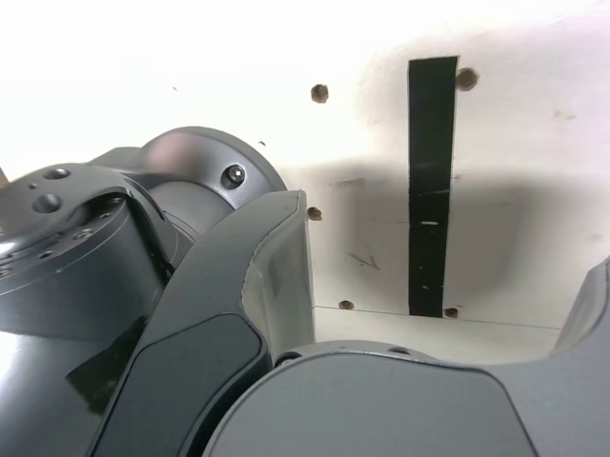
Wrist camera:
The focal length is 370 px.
Tell me the distance from the camera to the narrow black strip at (x=431, y=182). Answer: 185 mm.
The narrow black strip at (x=431, y=182): how wide? Answer: 20 mm.
